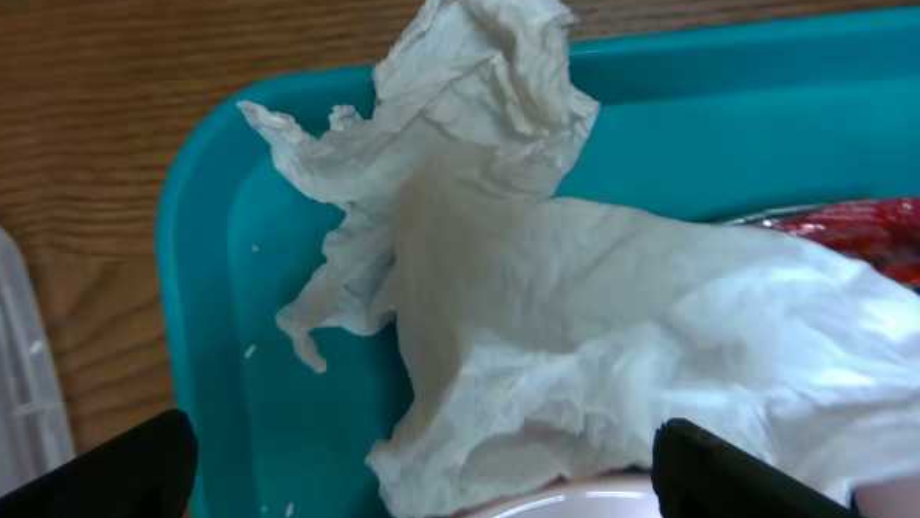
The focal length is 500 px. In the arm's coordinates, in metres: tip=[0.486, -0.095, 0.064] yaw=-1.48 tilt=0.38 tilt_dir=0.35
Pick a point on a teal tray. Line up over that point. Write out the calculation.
Teal tray: pixel (759, 113)
Spot straight below the gripper: (433, 390)
Offset right in the picture ≈ 0.088 m
Offset up in the picture ≈ 0.071 m
Picture right, in the arm's axes = (cos(yaw), sin(yaw)) = (cos(-1.48), sin(-1.48)) = (0.091, -0.996)
Picture up, in the arm's axes = (-sin(yaw), cos(yaw)) = (0.996, 0.091)
Move = offset right × picture right + offset up × picture up = 0.088 × (0.091, -0.996) + 0.071 × (0.996, 0.091) = (0.079, -0.081) m
Target = tip + move = (0.486, -0.095) + (0.079, -0.081) = (0.565, -0.176) m
Distance to move = √(0.079² + (-0.081)²) = 0.113 m
Lined up before the move (within 0.02 m)? 0.113 ≥ 0.02, so no
